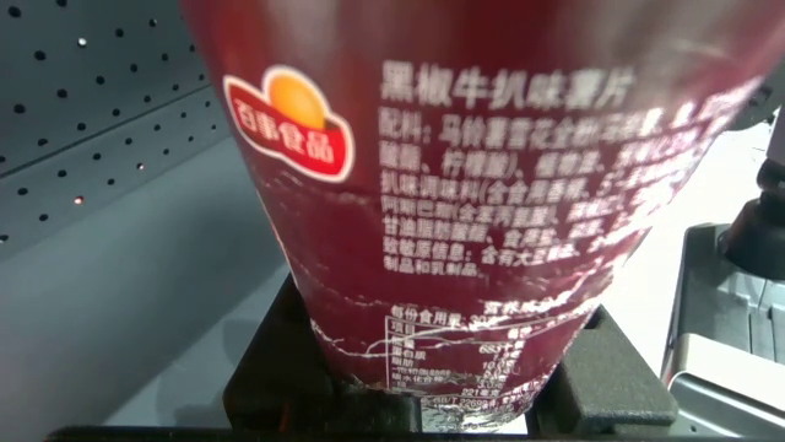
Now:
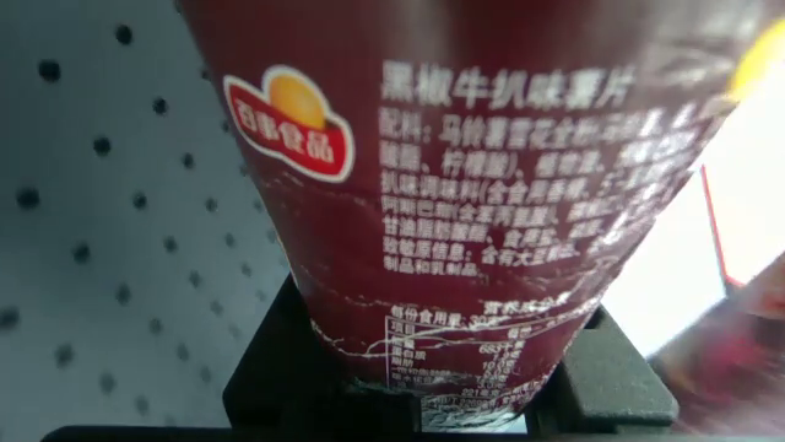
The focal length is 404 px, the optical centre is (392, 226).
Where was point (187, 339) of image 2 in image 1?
[139, 60]
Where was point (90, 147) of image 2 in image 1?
out of view
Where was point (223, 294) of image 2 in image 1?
[171, 51]
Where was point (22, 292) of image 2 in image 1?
out of view
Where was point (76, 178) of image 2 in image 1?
out of view
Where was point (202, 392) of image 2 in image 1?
[143, 110]
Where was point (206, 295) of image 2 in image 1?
[159, 41]
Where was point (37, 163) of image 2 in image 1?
out of view
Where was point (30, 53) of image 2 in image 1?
out of view
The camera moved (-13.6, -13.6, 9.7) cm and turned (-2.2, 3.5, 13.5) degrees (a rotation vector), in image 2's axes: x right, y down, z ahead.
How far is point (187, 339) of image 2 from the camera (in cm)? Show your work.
In image 1: (139, 60)
Lens distortion: small
Without the rotation = (139, 60) rotated by (2.2, -3.5, -13.5) degrees = (63, 105)
Disparity in y = 105 - 339 = -234 px
Pixels from centre = 105 - 226 = -121 px
Depth = (focal length * move down - pixels from centre * move ahead) / disparity = (404 * (-13.6) - (-121) * 9.7) / (-234) = (-5494.4 - (-1173.7)) / (-234) = -4320.7 / (-234) = 18.5 cm
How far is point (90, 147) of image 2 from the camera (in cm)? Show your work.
In image 1: out of view, so can't triangulate
Estimated depth: about 12.1 cm
